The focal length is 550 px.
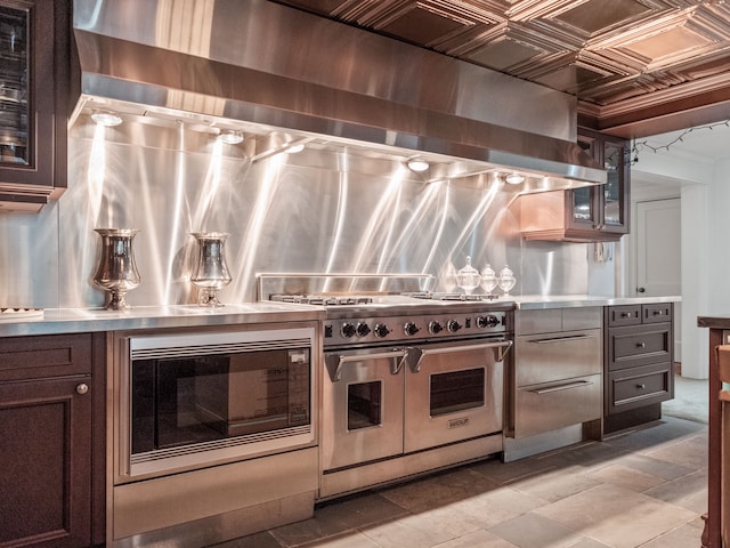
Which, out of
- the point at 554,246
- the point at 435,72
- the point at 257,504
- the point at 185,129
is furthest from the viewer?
the point at 554,246

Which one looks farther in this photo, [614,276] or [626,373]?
[614,276]

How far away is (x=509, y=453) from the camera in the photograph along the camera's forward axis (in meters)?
3.14

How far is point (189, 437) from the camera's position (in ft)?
6.81

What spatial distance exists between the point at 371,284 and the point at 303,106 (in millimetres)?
1300

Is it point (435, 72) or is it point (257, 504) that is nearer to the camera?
point (257, 504)

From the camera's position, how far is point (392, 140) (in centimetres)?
258

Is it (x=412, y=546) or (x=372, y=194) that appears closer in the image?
(x=412, y=546)

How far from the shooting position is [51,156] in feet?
6.72

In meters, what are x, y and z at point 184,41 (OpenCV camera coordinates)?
(-0.80, -1.02, 2.41)

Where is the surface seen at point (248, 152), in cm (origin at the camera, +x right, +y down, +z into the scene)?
(-61, -63, 285)

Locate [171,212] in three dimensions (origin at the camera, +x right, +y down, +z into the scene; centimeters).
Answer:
(-94, -30, 267)

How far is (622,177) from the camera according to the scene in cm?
426

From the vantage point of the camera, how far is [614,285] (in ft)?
15.6

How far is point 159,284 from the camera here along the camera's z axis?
2.63 meters

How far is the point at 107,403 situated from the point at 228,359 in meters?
0.45

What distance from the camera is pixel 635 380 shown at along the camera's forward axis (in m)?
3.77

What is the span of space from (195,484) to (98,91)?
146 cm

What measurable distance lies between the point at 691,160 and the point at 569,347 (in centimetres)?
351

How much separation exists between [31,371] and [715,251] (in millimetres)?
6364

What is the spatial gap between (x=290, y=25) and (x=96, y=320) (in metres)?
1.69

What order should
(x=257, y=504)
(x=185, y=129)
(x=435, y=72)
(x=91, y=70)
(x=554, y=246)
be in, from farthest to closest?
(x=554, y=246) → (x=435, y=72) → (x=185, y=129) → (x=257, y=504) → (x=91, y=70)

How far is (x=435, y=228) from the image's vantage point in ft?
11.9
